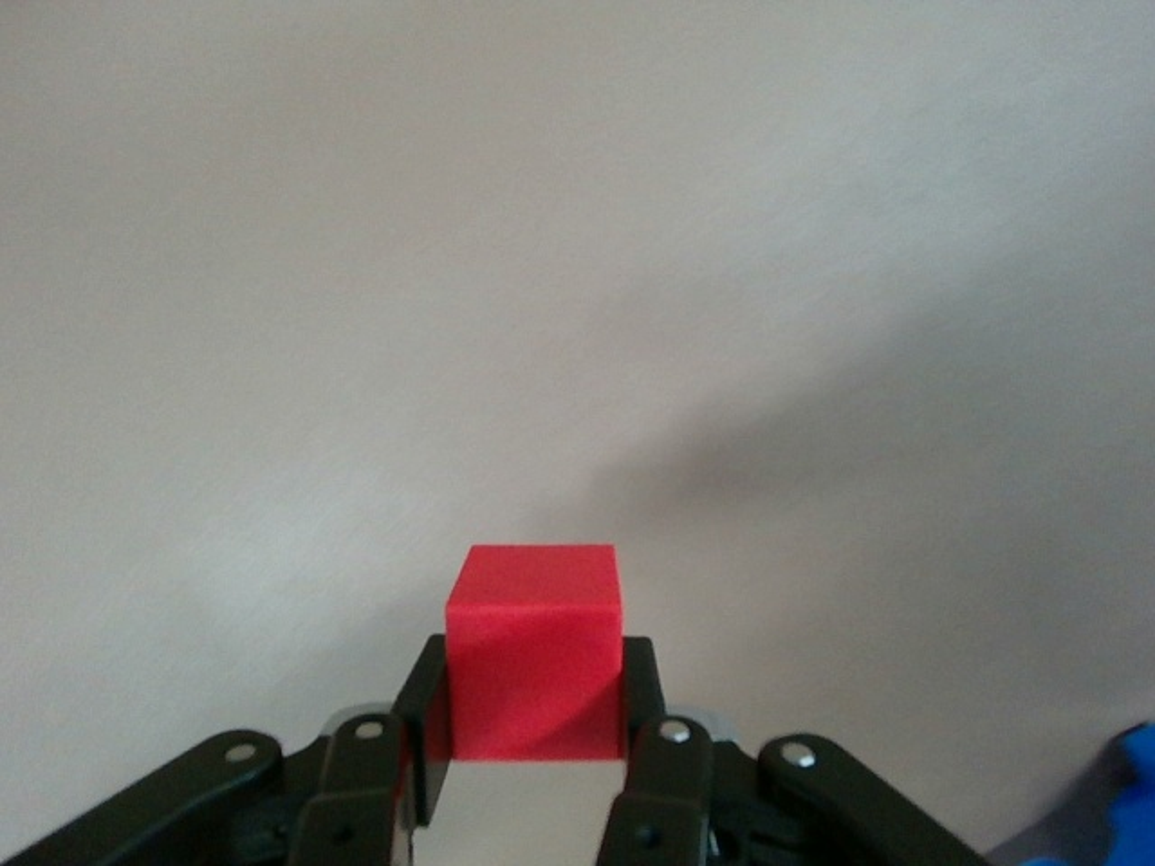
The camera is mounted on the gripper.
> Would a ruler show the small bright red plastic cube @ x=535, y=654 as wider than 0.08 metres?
Nope.
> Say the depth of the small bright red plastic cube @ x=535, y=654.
135 millimetres.
